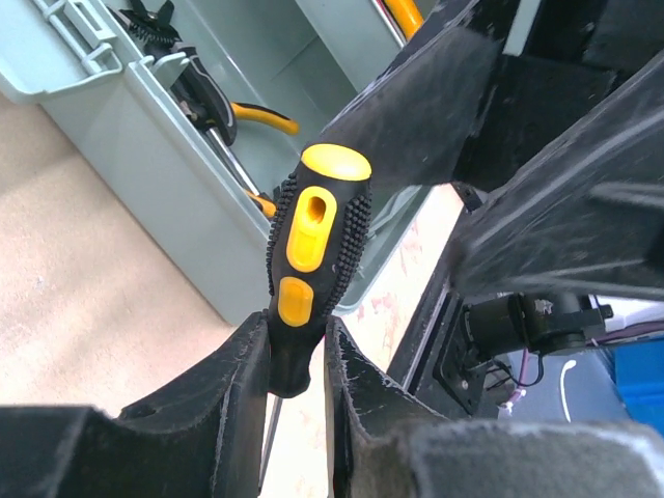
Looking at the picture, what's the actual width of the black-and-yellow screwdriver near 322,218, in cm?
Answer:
2.3
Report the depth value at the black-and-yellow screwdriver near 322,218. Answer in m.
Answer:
0.110
